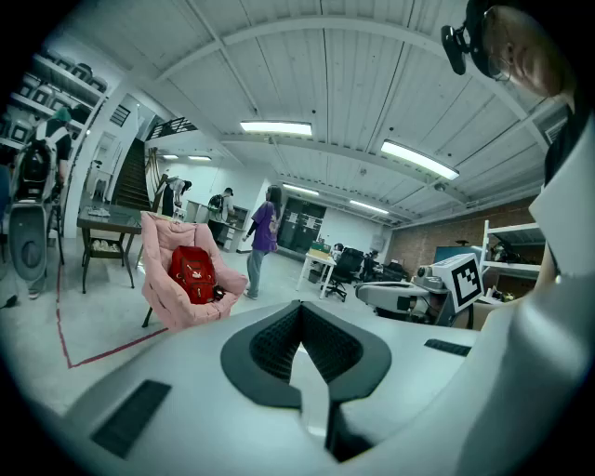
Prompt: Pixel <261, 227> and the red backpack at <193, 274>: which of them is farther from the lens?
Response: Pixel <261, 227>.

Prompt: Looking at this photo, is pixel <308, 254> farther from the camera than pixel <310, 267>?
Response: No.

Prompt: Pixel <307, 286> — depth? I need it in metres.
Response: About 3.16 metres.

Prompt: How far back from the lens is pixel <408, 161>? I need it in metres.
Response: About 2.01 metres.

Prompt: Let me check the distance from pixel <261, 227> to the red backpack at <193, 274>. I need it in metres.
Response: About 1.04 metres.

Prompt: Does the camera see pixel <373, 150> at a greater distance than pixel <281, 110>?
Response: Yes.

Prompt: Give an estimate of the distance between pixel <281, 110> and pixel <310, 267>. I need it in metres.
Response: About 4.08 metres.

Prompt: What is the direct line distance between pixel <373, 150> and pixel <308, 254>? I need it in metres.
Response: About 2.34 metres.

